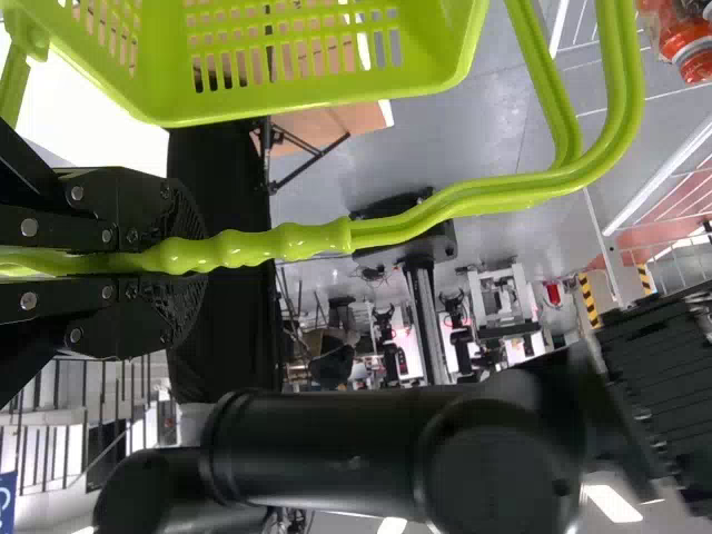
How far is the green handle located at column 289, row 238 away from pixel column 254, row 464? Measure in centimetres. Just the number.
16.9
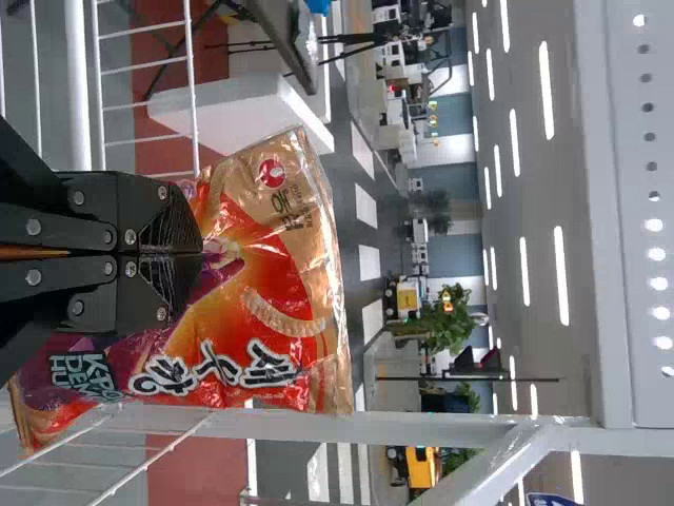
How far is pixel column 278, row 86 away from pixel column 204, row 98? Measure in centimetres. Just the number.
31.7
